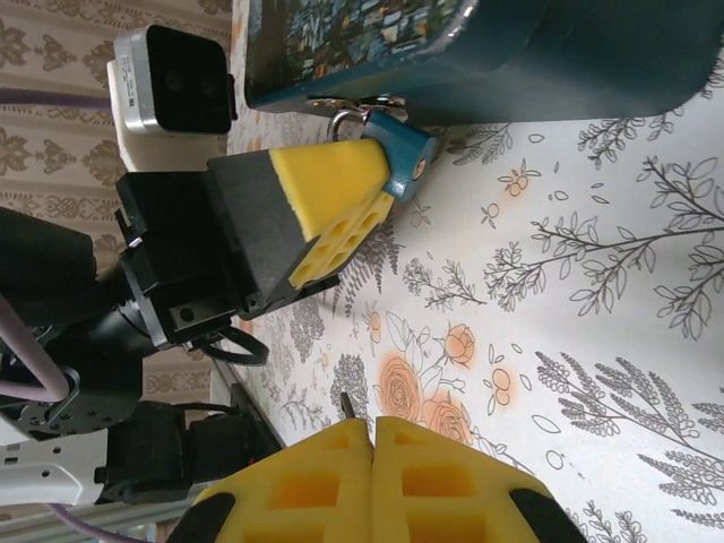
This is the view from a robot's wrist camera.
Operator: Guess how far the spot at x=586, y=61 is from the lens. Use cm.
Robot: Around 8.9 cm.
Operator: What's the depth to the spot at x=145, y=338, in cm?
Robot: Around 22.3 cm.
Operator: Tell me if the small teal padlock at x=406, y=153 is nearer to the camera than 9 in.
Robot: Yes.
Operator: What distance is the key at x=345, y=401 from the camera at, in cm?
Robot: Around 27.8 cm.
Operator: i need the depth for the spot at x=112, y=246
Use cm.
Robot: Around 67.4 cm.
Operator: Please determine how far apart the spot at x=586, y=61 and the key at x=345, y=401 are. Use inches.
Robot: Around 9.2 in.
